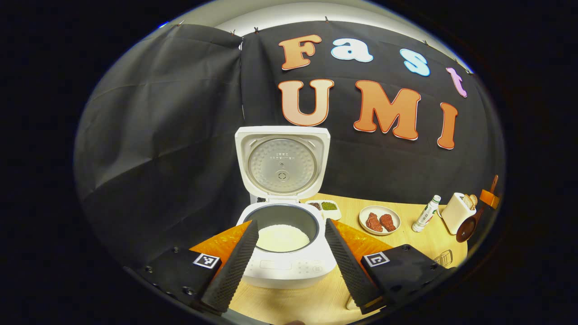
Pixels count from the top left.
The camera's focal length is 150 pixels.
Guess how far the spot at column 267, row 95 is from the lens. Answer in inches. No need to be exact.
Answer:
About 34 in.
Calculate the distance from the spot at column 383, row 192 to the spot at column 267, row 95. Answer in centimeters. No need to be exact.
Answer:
About 101 cm.
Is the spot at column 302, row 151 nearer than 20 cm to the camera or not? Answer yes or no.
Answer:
No.
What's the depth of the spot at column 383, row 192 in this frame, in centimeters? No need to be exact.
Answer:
About 68 cm.
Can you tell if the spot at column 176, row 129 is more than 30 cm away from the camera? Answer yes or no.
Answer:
Yes.
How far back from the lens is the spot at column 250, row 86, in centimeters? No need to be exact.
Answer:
About 88 cm.
